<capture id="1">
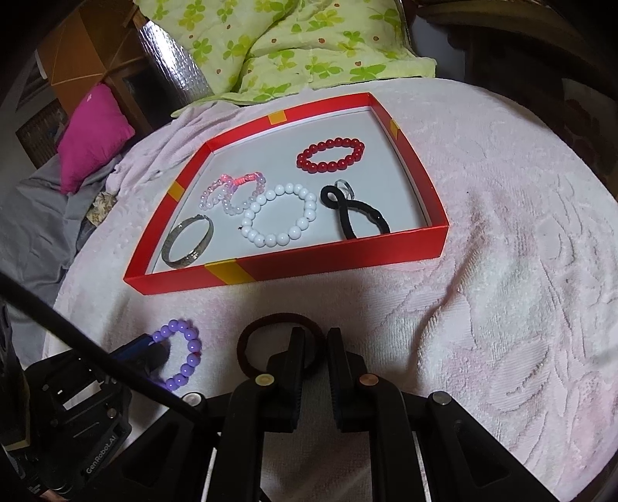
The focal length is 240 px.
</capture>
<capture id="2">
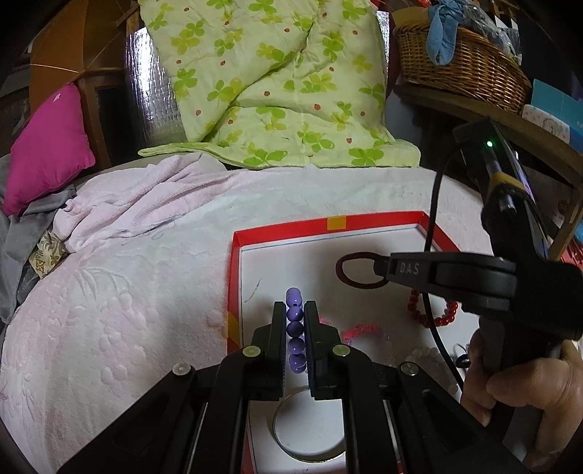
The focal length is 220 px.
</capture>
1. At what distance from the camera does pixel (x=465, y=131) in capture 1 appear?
around 0.212 m
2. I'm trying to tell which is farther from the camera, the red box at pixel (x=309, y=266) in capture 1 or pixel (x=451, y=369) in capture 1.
the red box at pixel (x=309, y=266) in capture 1
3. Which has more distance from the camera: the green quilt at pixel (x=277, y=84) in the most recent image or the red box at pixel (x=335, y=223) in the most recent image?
the green quilt
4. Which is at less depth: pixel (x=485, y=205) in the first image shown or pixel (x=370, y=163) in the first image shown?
pixel (x=485, y=205) in the first image shown
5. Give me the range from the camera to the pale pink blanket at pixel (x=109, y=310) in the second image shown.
around 0.205 m
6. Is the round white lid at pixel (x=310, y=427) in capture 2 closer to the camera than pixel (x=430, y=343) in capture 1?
no
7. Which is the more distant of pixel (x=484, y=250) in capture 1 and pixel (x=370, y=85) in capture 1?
pixel (x=370, y=85) in capture 1
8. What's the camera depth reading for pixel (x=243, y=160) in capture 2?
around 0.513 m
